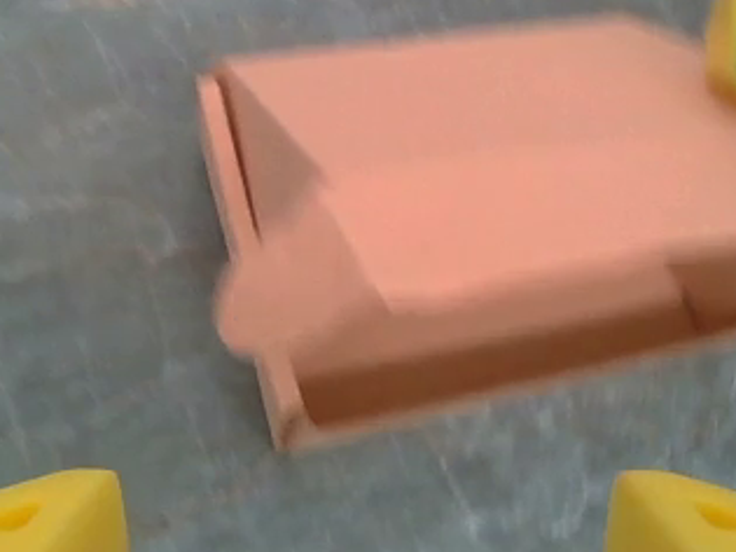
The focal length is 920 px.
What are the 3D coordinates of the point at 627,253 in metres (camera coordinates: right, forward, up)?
(0.048, 0.171, 0.004)

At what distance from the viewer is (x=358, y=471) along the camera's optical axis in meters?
0.267

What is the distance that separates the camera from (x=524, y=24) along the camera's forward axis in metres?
0.352

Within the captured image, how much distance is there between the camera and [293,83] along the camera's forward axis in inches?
9.63

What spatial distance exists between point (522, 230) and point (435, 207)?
1.7 cm

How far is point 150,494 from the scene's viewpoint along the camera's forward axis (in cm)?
25.2

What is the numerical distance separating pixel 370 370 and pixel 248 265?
0.099 metres

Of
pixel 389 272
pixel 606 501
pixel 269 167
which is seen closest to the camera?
pixel 389 272

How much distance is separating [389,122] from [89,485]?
0.463 ft

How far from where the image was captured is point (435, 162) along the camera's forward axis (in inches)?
7.42

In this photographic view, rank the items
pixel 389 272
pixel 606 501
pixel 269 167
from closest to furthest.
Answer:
pixel 389 272 → pixel 269 167 → pixel 606 501

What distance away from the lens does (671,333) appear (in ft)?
0.984

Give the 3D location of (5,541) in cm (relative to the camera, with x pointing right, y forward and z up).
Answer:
(-2.9, 7.6, -2.1)

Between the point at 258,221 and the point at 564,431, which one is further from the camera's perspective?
the point at 564,431

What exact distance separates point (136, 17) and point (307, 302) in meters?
0.188

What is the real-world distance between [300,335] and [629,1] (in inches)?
10.30

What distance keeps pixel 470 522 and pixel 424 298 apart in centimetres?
12.9

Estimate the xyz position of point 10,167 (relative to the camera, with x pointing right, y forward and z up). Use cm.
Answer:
(-11.2, 28.3, 3.4)

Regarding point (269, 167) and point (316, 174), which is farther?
point (269, 167)

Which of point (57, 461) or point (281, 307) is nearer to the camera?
point (281, 307)

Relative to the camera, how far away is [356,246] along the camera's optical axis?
0.165 metres

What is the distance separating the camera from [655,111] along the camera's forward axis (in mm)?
215

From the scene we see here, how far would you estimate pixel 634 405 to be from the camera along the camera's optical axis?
0.963ft
